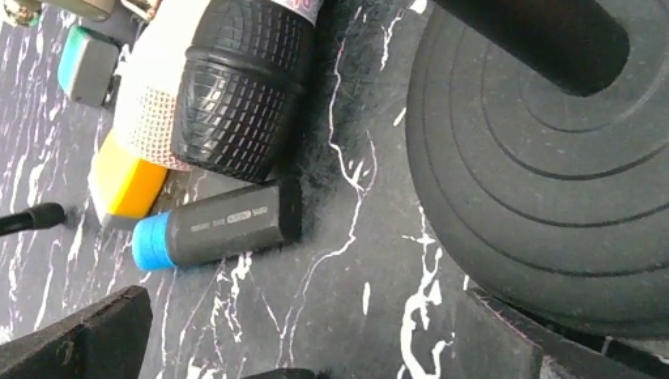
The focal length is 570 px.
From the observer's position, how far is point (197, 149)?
198 mm

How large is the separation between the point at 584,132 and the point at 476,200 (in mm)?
29

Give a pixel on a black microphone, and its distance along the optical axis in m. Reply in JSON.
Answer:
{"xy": [251, 56], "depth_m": 0.191}

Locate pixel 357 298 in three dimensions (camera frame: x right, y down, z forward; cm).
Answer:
(0.7, 3.6, 18.2)

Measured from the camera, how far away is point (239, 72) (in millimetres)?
191

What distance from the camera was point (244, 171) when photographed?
202mm

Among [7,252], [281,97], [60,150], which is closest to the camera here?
[281,97]

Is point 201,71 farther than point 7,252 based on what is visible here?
No

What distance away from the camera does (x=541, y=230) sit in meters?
0.124

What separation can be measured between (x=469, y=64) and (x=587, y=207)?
0.050 metres

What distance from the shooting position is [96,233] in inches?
13.80

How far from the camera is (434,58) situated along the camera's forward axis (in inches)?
6.28

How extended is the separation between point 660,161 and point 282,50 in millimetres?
123

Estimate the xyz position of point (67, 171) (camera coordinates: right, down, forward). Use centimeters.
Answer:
(-19.4, -1.2, 40.9)

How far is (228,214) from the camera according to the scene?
8.71 inches

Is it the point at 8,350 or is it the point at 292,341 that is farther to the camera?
the point at 292,341

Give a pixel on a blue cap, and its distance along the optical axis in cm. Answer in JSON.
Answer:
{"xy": [152, 242], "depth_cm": 25.7}

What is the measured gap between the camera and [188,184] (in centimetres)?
27.6

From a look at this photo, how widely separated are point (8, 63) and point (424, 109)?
1.897ft
